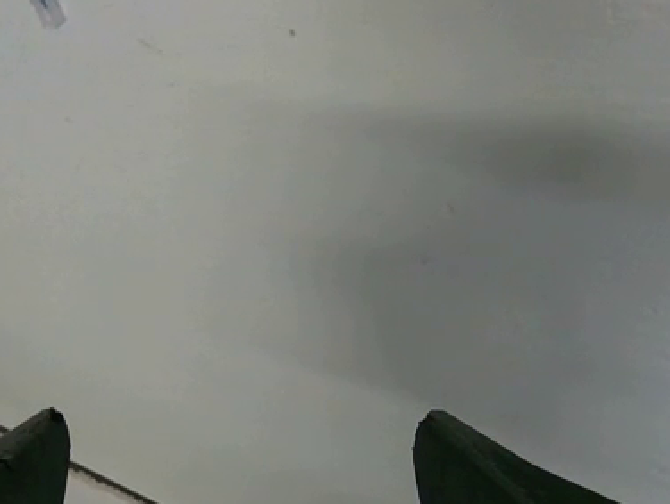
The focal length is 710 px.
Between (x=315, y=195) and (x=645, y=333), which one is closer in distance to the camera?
(x=645, y=333)

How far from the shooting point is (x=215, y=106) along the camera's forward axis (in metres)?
0.258

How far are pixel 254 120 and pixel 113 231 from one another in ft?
0.309

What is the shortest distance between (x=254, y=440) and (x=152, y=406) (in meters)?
0.061

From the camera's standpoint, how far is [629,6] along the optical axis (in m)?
0.189

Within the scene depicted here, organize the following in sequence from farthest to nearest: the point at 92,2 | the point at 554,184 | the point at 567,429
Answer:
the point at 92,2 → the point at 567,429 → the point at 554,184

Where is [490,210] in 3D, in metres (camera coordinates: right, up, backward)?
(0.046, 0.012, -0.221)

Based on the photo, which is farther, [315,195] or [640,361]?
[315,195]

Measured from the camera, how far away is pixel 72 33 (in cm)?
27.9

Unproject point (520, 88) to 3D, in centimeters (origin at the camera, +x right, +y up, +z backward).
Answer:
(5.1, 4.5, -20.7)

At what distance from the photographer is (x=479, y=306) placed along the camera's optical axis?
0.233m

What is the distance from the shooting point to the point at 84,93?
286 millimetres

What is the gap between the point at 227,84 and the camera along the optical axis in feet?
0.826

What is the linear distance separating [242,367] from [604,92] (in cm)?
17.1

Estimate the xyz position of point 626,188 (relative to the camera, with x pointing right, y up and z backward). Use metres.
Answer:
(0.078, 0.016, -0.201)

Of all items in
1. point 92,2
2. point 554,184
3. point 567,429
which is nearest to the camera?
point 554,184

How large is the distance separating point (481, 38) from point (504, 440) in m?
0.130

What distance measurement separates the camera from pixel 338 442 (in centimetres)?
28.0

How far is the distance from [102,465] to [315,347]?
6.94 inches

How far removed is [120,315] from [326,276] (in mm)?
117

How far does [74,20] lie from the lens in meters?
0.277

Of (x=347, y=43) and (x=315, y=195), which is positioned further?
(x=315, y=195)

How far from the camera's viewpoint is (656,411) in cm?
21.6
